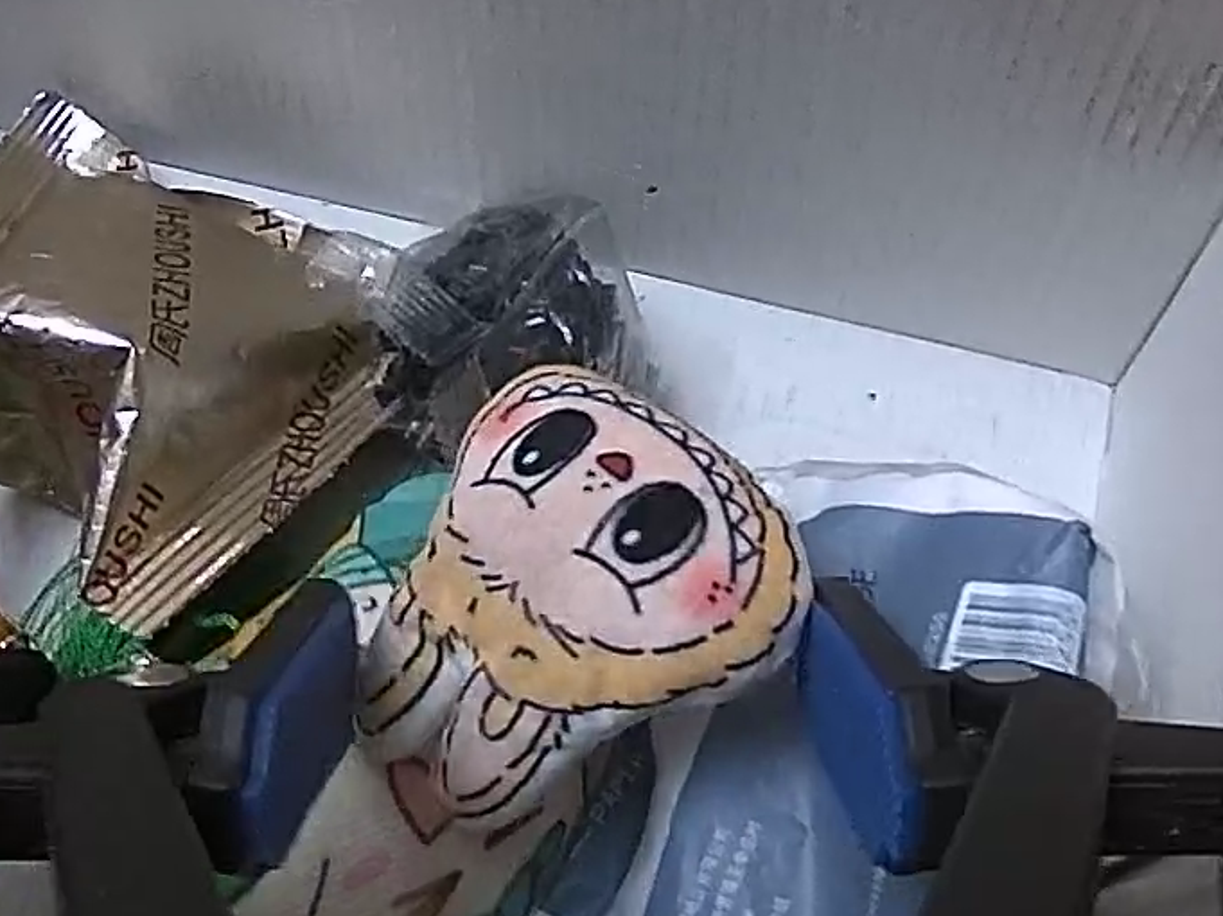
Putting the foil packet @ (137, 351) and the plush face doll in a lunchbox without changing their sideways order in the image, on which side does the plush face doll end up: right or left? Answer in JSON.
Answer: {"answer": "right"}
If things can only be pushed leftward in the camera's view, which of the foil packet @ (137, 351) or the plush face doll should be pushed to widen the gap between them? Answer in JSON.
Answer: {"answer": "the foil packet"}
Stretching a string straight from the camera to each, which of the plush face doll or the foil packet @ (137, 351) needs less string? Answer in JSON.
Answer: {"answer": "the plush face doll"}
If the gripper always grabs whichever remaining object is closest to the camera, would it grab the plush face doll later than the foil packet @ (137, 351)? Answer in JSON.
Answer: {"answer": "no"}
